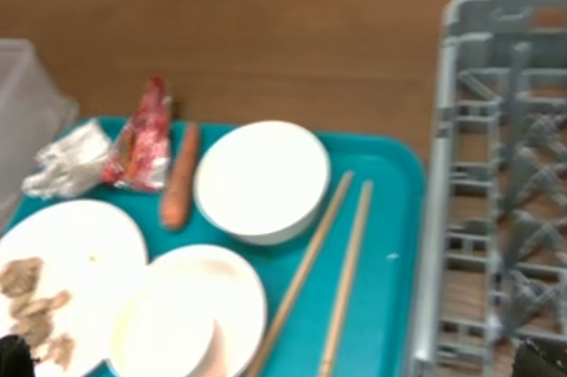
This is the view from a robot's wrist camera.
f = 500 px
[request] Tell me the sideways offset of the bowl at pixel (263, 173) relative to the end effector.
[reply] It's 9 millimeters left.
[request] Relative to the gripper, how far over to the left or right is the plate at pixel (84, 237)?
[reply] About 189 millimeters left, I think.
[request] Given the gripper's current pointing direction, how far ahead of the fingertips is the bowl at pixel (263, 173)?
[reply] About 351 millimeters along the axis.
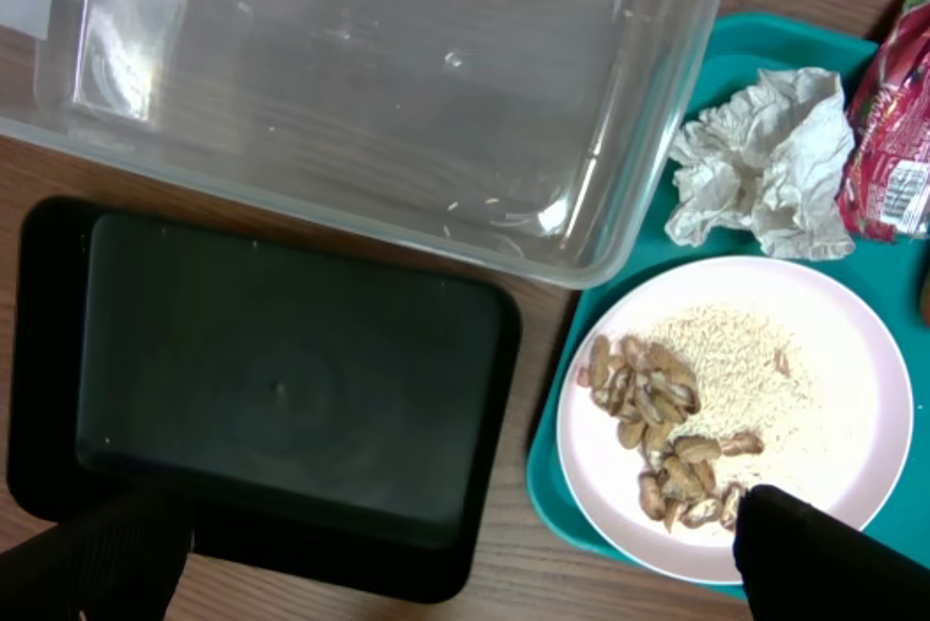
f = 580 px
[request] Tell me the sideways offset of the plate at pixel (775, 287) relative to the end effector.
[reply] It's 164 millimeters right.
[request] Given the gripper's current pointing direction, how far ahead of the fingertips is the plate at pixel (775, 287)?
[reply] About 206 millimeters along the axis.
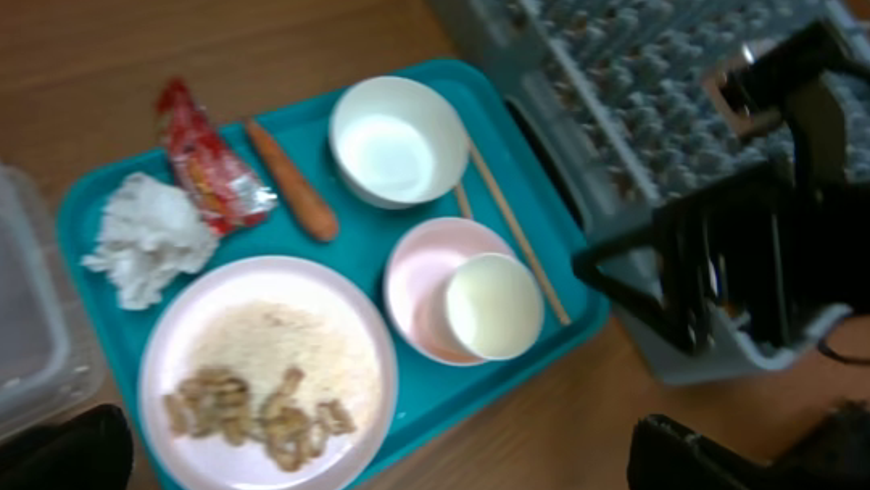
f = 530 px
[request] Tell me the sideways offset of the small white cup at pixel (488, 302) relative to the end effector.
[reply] It's 79 millimeters right.
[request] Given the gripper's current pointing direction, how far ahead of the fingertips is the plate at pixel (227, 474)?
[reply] About 194 millimeters along the axis.
